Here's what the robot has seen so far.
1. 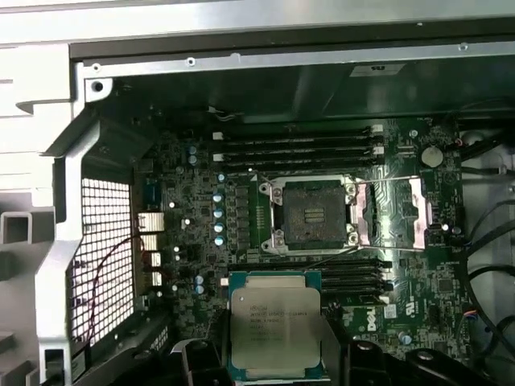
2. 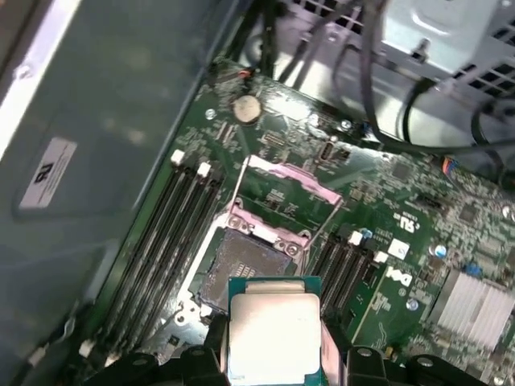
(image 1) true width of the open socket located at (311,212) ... 7.1 cm
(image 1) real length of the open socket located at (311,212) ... 13.7 cm
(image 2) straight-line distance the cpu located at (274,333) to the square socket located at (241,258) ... 8.8 cm
